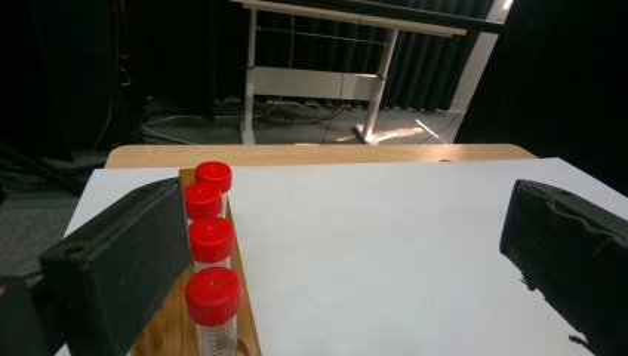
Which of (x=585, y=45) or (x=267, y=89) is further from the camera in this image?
(x=267, y=89)

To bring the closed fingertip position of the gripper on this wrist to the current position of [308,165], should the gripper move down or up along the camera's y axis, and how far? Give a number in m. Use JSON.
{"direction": "up", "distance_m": 0.027}

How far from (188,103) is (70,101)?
0.587m

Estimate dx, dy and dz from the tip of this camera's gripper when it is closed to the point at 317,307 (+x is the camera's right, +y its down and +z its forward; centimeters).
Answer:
(-0.7, 10.2, 15.9)

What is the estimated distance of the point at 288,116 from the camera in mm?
2137

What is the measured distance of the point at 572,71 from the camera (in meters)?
1.164

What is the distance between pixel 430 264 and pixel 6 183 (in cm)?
149.4

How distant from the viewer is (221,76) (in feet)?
6.690

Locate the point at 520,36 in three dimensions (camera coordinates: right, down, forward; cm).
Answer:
(85.1, -58.7, 131.5)

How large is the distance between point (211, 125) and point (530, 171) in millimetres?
1677

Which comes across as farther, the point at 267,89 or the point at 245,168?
the point at 267,89

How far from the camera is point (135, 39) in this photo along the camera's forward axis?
5.675 feet

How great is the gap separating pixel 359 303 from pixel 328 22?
198.8 cm

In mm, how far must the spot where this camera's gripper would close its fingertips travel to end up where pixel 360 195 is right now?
315

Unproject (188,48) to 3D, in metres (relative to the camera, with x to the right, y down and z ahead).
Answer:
(-0.603, -0.628, 1.542)

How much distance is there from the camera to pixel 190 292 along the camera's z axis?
0.124m

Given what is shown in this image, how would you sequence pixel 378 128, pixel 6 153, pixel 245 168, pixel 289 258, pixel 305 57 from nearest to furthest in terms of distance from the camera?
pixel 289 258 → pixel 245 168 → pixel 6 153 → pixel 305 57 → pixel 378 128

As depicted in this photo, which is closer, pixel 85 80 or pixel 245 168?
pixel 245 168

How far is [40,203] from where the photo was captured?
1161mm

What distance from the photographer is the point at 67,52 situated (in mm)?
1098

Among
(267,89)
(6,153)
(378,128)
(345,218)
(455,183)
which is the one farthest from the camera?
(378,128)

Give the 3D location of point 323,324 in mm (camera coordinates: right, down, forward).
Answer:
(8, 118, 260)

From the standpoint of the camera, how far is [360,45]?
6.962 feet

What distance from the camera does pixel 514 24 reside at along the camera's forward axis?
132.6cm

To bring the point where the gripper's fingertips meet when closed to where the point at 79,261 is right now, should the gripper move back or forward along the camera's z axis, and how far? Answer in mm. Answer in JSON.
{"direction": "back", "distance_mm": 60}

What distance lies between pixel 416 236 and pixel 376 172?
135mm

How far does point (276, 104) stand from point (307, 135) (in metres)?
0.458
